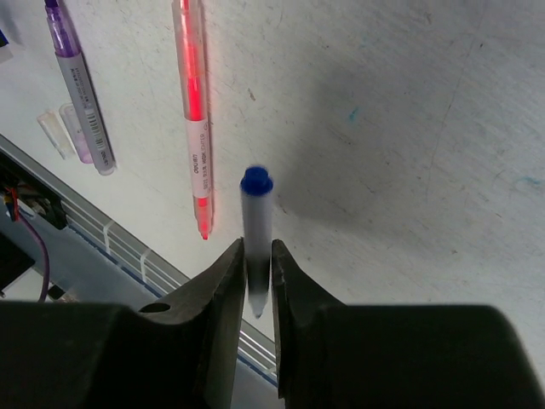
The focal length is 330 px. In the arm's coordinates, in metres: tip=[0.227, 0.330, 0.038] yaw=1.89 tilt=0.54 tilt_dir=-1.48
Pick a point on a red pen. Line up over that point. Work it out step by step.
Red pen: pixel (197, 159)
Going straight down, the gripper lands at: (283, 215)
Offset right in the picture ~ -0.041 m
Offset up in the picture ~ 0.025 m
Picture right, in the arm's axes = (cos(yaw), sin(yaw)) = (cos(1.89), sin(1.89)) = (-0.314, 0.949)
Picture up, in the arm's axes = (-sin(yaw), cos(yaw)) = (-0.949, -0.314)
Move = offset right * picture right + offset up * picture up = -0.041 * (-0.314, 0.949) + 0.025 * (-0.949, -0.314) = (-0.011, -0.047) m
Target = tip + move = (0.227, 0.330) + (-0.011, -0.047) = (0.216, 0.283) m
Distance to move = sqrt((-0.011)**2 + (-0.047)**2) = 0.048 m
Lined up to begin with (within 0.02 m)? 0.048 >= 0.02, so no
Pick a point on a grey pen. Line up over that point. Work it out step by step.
Grey pen: pixel (256, 183)
Going straight down, the gripper lands at: (283, 215)
Offset right in the picture ~ 0.015 m, ignoring height (the point only appears left of the landing spot because of the viewpoint)
Offset up in the picture ~ 0.059 m
Picture right, in the arm's axes = (cos(yaw), sin(yaw)) = (cos(1.89), sin(1.89)) = (-0.314, 0.949)
Picture up, in the arm's axes = (-sin(yaw), cos(yaw)) = (-0.949, -0.314)
Move = offset right * picture right + offset up * picture up = 0.015 * (-0.314, 0.949) + 0.059 * (-0.949, -0.314) = (-0.061, -0.004) m
Target = tip + move = (0.227, 0.330) + (-0.061, -0.004) = (0.166, 0.326) m
Distance to move = sqrt((-0.061)**2 + (-0.004)**2) = 0.061 m
Lined up to begin with (within 0.02 m)? 0.061 >= 0.02, so no
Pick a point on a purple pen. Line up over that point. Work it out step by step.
Purple pen: pixel (65, 42)
Going straight down, the gripper lands at: (283, 215)
Offset right in the picture ~ -0.111 m
Offset up in the picture ~ 0.065 m
Picture right, in the arm's axes = (cos(yaw), sin(yaw)) = (cos(1.89), sin(1.89)) = (-0.314, 0.949)
Picture up, in the arm's axes = (-sin(yaw), cos(yaw)) = (-0.949, -0.314)
Move = offset right * picture right + offset up * picture up = -0.111 * (-0.314, 0.949) + 0.065 * (-0.949, -0.314) = (-0.027, -0.126) m
Target = tip + move = (0.227, 0.330) + (-0.027, -0.126) = (0.200, 0.204) m
Distance to move = sqrt((-0.027)**2 + (-0.126)**2) = 0.129 m
Lined up to begin with (within 0.02 m)? 0.129 >= 0.02, so no
